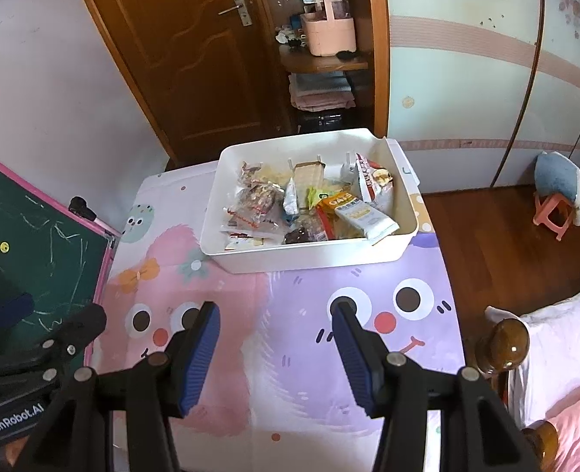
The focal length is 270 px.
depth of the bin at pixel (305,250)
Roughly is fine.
35 cm

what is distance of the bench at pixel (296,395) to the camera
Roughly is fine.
31 cm

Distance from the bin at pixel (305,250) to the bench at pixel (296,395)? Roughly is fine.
20 cm

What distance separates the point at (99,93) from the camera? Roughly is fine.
95 cm

